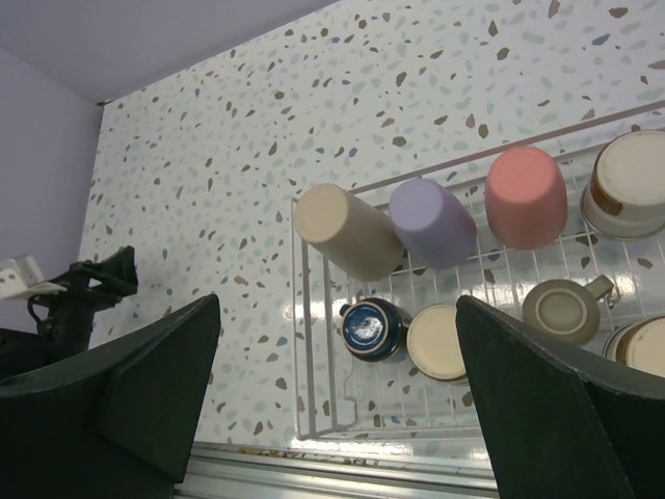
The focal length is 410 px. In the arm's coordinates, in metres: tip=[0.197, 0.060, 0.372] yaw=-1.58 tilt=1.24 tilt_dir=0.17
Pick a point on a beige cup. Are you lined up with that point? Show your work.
Beige cup: pixel (347, 229)
Spot straight below the gripper: (485, 361)
Error right in the image ≈ -0.088 m
Error up in the image ≈ 0.114 m
Image right, in the arm's axes = (cos(yaw), sin(yaw)) = (cos(-1.58), sin(-1.58)) = (-0.009, -1.000)
Image up, in the arm's axes = (-sin(yaw), cos(yaw)) = (1.000, -0.009)
Move = error right × image right + error up × image up = -0.088 × (-0.009, -1.000) + 0.114 × (1.000, -0.009) = (0.115, 0.087) m
Target = tip + move = (0.197, 0.060) + (0.115, 0.087) = (0.312, 0.147) m
Length of the move = √(0.115² + 0.087²) = 0.144 m
Lined up (within 0.02 m)? 0.144 ≥ 0.02, so no
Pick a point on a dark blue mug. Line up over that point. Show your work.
Dark blue mug: pixel (375, 326)
Spot straight below the gripper: (485, 361)
Error right in the image ≈ -0.080 m
Error up in the image ≈ 0.028 m
Image right, in the arm's axes = (cos(yaw), sin(yaw)) = (cos(-1.58), sin(-1.58)) = (-0.009, -1.000)
Image up, in the arm's axes = (-sin(yaw), cos(yaw)) = (1.000, -0.009)
Move = error right × image right + error up × image up = -0.080 × (-0.009, -1.000) + 0.028 × (1.000, -0.009) = (0.029, 0.080) m
Target = tip + move = (0.197, 0.060) + (0.029, 0.080) = (0.226, 0.140) m
Length of the move = √(0.029² + 0.080²) = 0.085 m
Lined up to begin with (within 0.02 m)? 0.085 ≥ 0.02, so no
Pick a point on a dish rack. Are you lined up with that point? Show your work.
Dish rack: pixel (349, 399)
Spot straight below the gripper: (485, 361)
Error right in the image ≈ -0.169 m
Error up in the image ≈ -0.042 m
Image right, in the arm's axes = (cos(yaw), sin(yaw)) = (cos(-1.58), sin(-1.58)) = (-0.009, -1.000)
Image up, in the arm's axes = (-sin(yaw), cos(yaw)) = (1.000, -0.009)
Move = error right × image right + error up × image up = -0.169 × (-0.009, -1.000) + (-0.042) × (1.000, -0.009) = (-0.040, 0.169) m
Target = tip + move = (0.197, 0.060) + (-0.040, 0.169) = (0.157, 0.229) m
Length of the move = √((-0.040)² + 0.169²) = 0.174 m
Lined up (within 0.02 m)? 0.174 ≥ 0.02, so no
